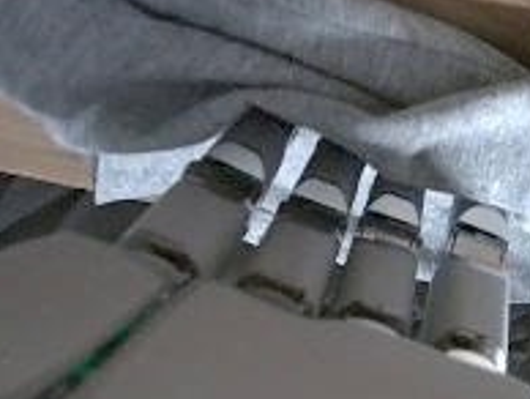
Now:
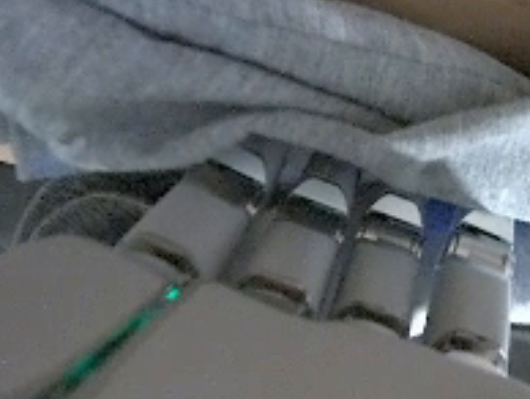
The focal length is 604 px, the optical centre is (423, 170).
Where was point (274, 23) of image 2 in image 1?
moved
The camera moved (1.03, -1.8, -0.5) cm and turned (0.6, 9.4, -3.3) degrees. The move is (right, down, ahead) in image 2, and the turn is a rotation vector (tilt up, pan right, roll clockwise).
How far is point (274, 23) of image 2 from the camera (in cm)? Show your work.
Same point in image 1: it moved, so can't triangulate
Depth by eye ~ 10.1 cm
